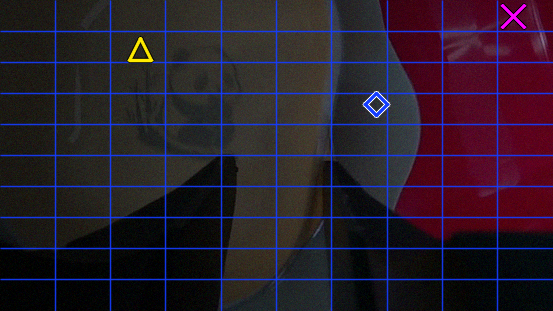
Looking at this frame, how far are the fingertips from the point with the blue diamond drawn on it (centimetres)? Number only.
7.2
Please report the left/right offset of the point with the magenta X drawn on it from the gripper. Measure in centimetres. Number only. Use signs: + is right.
+13.7
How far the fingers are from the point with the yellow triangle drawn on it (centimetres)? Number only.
9.0
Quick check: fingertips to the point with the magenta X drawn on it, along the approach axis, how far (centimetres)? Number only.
12.9
